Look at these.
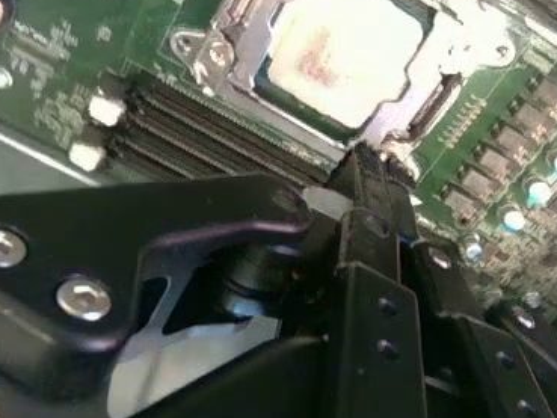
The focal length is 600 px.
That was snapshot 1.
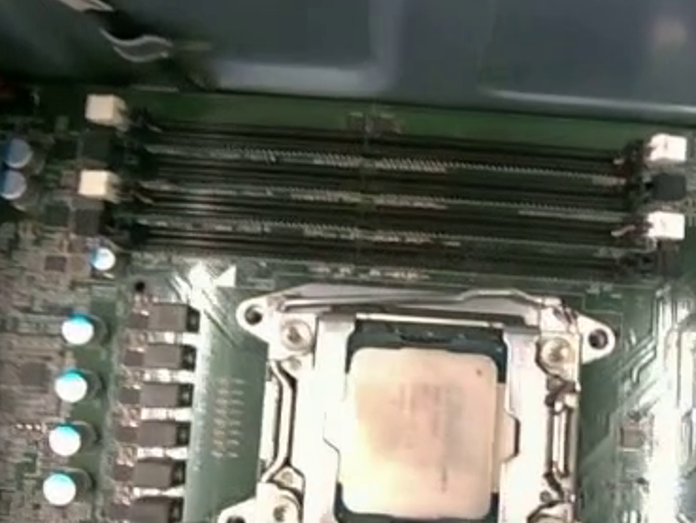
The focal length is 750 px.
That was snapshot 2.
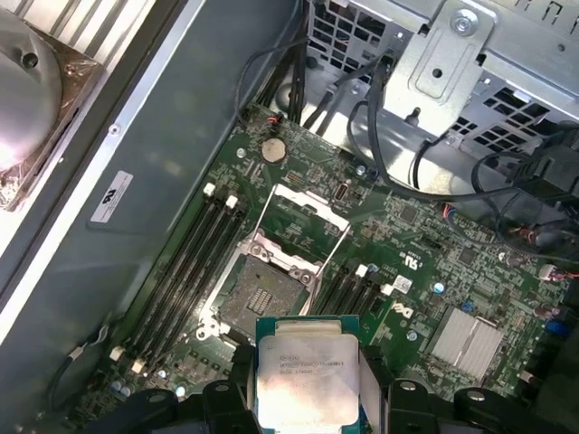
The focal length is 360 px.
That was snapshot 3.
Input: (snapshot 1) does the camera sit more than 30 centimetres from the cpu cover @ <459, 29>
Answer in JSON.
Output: {"value": false}
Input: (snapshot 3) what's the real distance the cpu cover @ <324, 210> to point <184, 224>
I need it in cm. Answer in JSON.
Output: {"value_cm": 11.7}
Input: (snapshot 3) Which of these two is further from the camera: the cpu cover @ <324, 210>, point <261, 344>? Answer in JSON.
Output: {"value": "cpu cover @ <324, 210>"}
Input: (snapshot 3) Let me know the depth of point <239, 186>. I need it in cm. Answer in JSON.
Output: {"value_cm": 30.0}
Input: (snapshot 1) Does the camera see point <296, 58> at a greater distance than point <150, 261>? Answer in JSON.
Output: {"value": true}
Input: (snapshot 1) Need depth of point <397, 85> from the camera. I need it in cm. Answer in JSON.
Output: {"value_cm": 20.3}
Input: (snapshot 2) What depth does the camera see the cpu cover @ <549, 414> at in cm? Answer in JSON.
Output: {"value_cm": 19.2}
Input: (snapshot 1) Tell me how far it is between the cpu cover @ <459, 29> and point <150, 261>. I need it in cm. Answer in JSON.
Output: {"value_cm": 14.8}
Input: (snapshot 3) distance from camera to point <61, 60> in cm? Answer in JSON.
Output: {"value_cm": 32.3}
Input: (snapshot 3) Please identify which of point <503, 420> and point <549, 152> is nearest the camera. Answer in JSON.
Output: {"value": "point <503, 420>"}
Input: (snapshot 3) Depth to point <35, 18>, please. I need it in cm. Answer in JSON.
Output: {"value_cm": 33.9}
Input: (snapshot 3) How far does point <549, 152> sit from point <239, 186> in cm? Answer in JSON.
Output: {"value_cm": 21.9}
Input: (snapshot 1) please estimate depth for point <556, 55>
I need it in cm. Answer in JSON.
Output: {"value_cm": 19.9}
